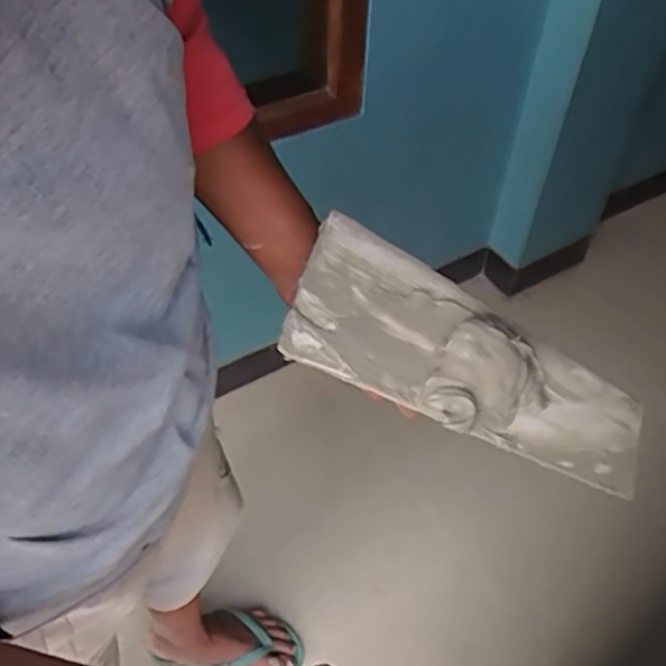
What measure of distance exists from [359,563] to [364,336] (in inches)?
39.82

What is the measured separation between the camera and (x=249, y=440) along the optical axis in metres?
1.464

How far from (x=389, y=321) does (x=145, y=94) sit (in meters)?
0.241

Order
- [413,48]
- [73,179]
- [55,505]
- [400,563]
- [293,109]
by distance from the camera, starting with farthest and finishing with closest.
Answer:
[413,48], [400,563], [293,109], [55,505], [73,179]

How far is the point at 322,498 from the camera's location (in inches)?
56.57

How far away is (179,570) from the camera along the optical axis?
33.74 inches

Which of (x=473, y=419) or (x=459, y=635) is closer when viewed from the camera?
(x=473, y=419)

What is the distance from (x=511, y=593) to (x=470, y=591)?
0.269 feet

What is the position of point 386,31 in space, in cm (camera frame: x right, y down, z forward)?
(12.7, -71.6, 161.7)

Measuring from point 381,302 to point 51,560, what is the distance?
260 millimetres

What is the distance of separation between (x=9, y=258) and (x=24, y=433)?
0.074 metres

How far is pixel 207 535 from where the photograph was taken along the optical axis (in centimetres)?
86.2

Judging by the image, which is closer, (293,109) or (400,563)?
(293,109)

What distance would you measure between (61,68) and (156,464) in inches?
10.59

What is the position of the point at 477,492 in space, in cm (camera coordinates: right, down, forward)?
(30.6, 34.0, 144.6)

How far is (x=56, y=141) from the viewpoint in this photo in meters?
0.247

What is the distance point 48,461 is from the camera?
307mm

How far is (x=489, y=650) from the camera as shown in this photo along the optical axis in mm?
1268

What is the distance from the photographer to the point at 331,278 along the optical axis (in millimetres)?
463

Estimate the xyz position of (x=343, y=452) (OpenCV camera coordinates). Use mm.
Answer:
(23, 260, 1484)

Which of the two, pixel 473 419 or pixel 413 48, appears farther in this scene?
pixel 413 48

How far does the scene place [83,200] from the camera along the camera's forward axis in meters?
0.259

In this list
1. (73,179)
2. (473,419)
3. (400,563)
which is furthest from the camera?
(400,563)
